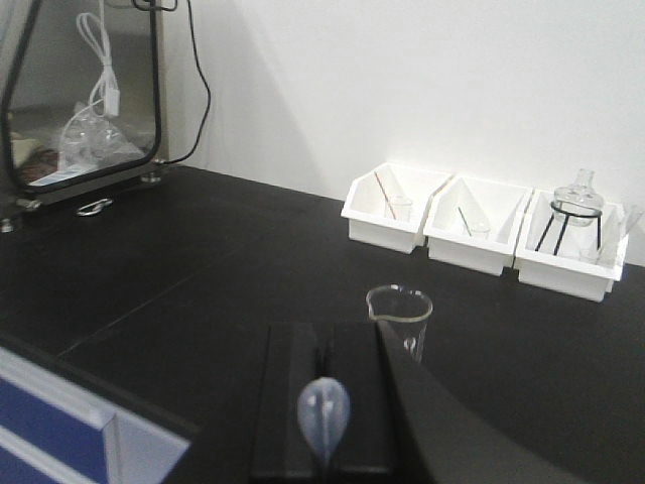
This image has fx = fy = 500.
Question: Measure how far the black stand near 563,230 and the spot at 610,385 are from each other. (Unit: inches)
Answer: 12.0 in.

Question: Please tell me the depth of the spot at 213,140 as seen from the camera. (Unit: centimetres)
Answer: 133.9 cm.

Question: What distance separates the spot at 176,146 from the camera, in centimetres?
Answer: 139.2 cm.

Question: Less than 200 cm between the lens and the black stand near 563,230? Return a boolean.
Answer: True

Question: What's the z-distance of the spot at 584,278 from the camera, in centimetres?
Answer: 81.8 cm.

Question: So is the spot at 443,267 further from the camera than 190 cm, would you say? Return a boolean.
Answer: False

